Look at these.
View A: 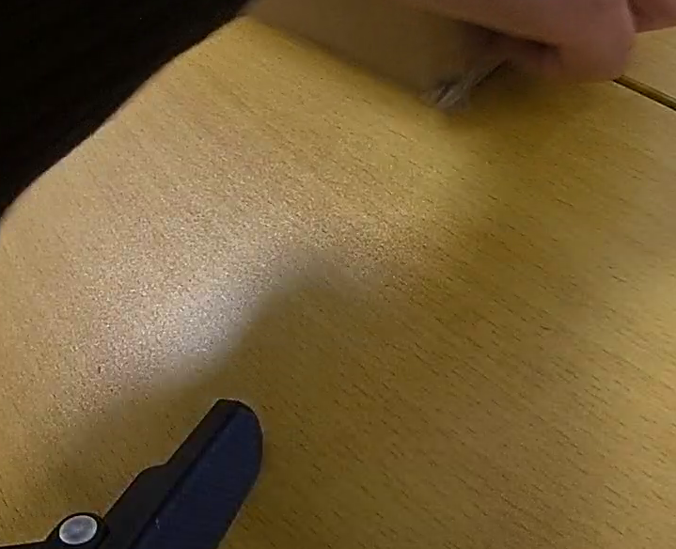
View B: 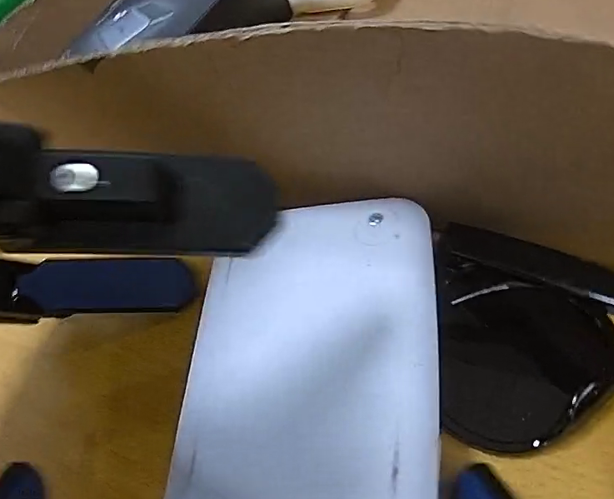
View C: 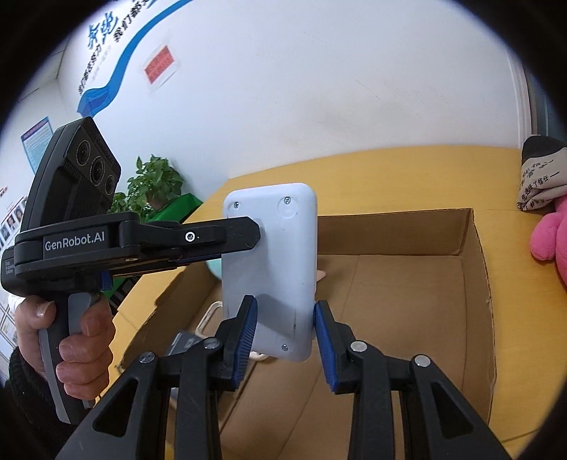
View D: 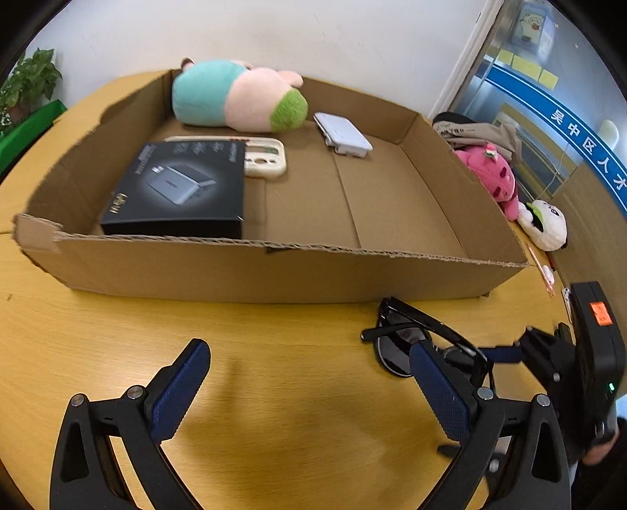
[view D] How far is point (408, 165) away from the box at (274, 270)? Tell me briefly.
Straight line: 36.6 centimeters.
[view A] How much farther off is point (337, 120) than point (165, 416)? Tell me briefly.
Something like 4.0 centimeters.
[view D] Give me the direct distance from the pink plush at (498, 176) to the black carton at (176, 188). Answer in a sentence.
It comes to 58.0 centimeters.
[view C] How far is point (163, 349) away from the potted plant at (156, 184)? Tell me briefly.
Roughly 100.2 centimeters.
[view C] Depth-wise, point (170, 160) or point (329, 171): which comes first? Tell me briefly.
point (329, 171)
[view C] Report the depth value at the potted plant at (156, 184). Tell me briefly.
101.5 centimeters from the camera.
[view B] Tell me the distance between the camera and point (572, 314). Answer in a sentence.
It's about 11.8 centimeters away.
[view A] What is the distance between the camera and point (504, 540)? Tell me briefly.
9.3 centimeters.
